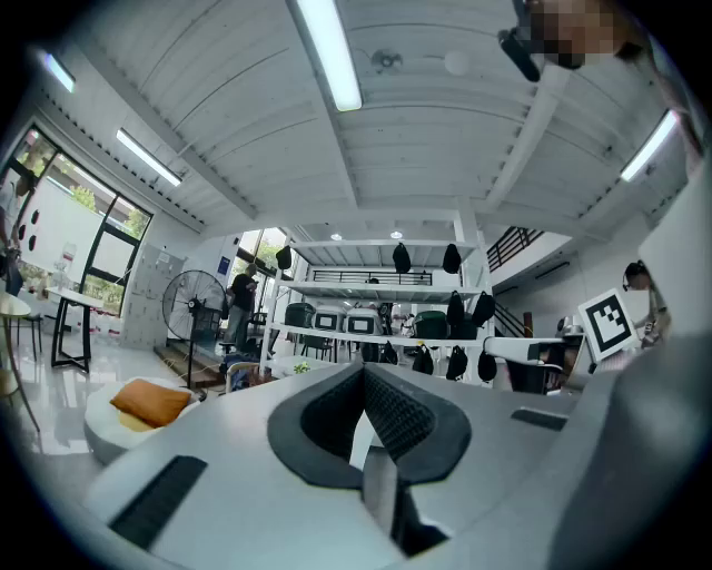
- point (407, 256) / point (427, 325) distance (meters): 0.60
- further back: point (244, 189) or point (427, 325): point (244, 189)
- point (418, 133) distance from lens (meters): 1.30
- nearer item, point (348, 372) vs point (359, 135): point (348, 372)
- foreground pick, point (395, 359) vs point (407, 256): point (395, 359)
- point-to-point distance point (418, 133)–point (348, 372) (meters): 2.07
